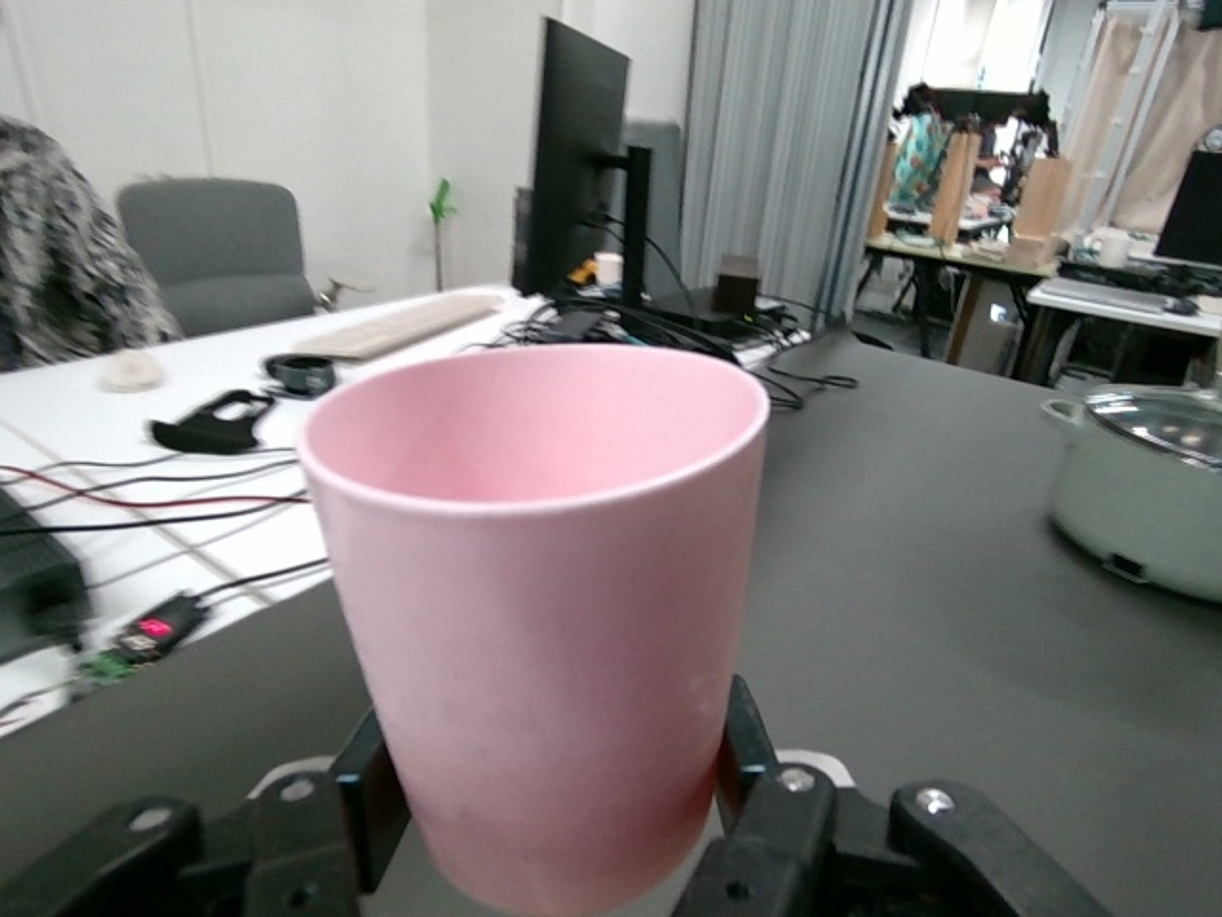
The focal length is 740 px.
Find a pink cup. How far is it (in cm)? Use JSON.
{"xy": [537, 511], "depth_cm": 7.9}
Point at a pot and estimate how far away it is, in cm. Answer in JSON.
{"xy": [1138, 478], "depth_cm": 66.4}
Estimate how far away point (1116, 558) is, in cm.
69.8
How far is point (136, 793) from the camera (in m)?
0.41
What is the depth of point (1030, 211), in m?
2.35
